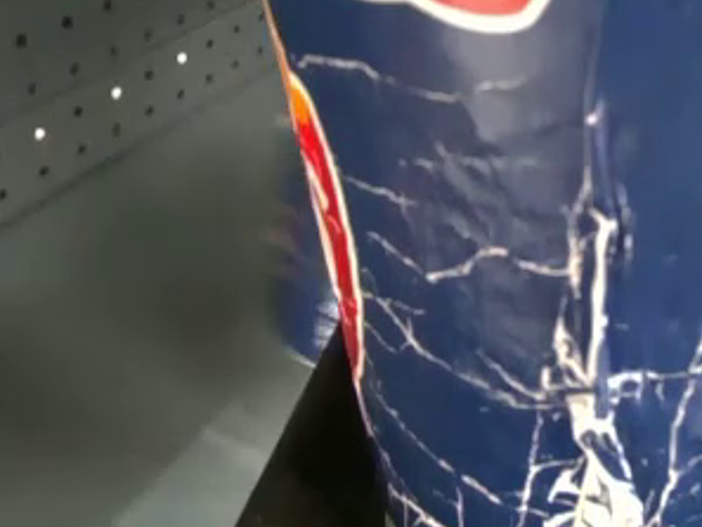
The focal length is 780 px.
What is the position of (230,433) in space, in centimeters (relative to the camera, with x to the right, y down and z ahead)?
(-5.0, 7.4, 34.5)

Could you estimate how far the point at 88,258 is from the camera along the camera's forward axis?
1.320ft

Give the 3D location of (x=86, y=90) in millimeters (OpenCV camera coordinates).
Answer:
(-128, -85, 415)

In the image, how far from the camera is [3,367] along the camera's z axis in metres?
0.350

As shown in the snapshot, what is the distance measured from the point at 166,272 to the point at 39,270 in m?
0.056

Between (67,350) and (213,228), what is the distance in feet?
0.350

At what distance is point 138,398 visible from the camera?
1.148 feet

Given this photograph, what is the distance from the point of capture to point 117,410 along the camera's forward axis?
0.344 m

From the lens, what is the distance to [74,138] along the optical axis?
0.421 metres

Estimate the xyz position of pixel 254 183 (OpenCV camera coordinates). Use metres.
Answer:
(-0.053, -0.046, 0.473)

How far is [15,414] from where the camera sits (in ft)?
1.096

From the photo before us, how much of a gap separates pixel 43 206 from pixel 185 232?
2.69 inches

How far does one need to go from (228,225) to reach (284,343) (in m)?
0.086

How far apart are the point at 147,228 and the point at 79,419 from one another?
0.120 m

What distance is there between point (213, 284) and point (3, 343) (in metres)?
0.096

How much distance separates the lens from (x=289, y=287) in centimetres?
41.6

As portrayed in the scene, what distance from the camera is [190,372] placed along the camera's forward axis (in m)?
0.365

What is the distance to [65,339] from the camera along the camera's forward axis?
0.366 meters
